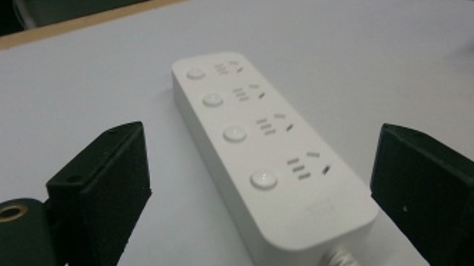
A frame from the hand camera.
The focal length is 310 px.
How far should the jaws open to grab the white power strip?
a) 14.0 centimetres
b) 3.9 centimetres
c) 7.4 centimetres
c

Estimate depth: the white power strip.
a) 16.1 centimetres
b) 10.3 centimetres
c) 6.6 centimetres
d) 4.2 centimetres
a

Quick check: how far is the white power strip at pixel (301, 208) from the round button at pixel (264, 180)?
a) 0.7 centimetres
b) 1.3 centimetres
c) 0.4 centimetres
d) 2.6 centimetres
d

